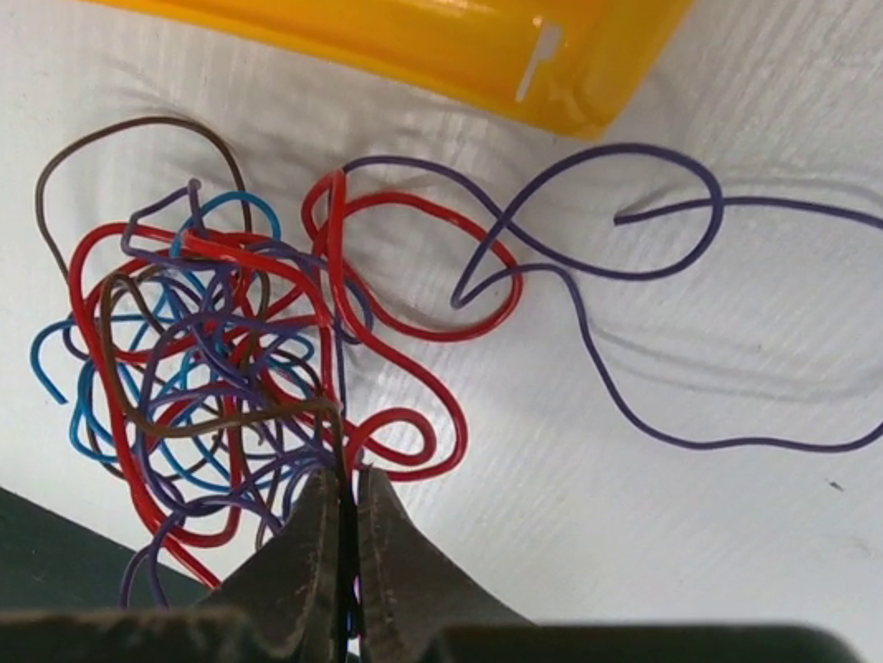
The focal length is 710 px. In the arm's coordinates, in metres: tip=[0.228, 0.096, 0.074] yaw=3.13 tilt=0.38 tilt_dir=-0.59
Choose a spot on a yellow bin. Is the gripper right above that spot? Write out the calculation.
Yellow bin: pixel (543, 57)
Going straight down, the gripper lands at: (413, 328)
Offset right in the picture ≈ 0.027 m
Offset up in the picture ≈ 0.080 m
Picture right, in the arm's axes = (cos(yaw), sin(yaw)) = (cos(3.13), sin(3.13)) = (-1.000, 0.012)
Picture up, in the arm's axes = (-sin(yaw), cos(yaw)) = (-0.012, -1.000)
Move = offset right · picture right + offset up · picture up = 0.027 · (-1.000, 0.012) + 0.080 · (-0.012, -1.000) = (-0.028, -0.080) m
Target = tip + move = (0.228, 0.096) + (-0.028, -0.080) = (0.200, 0.016) m
Length of the move = √((-0.028)² + (-0.080)²) = 0.085 m
Lined up (within 0.02 m)? 0.085 ≥ 0.02, so no
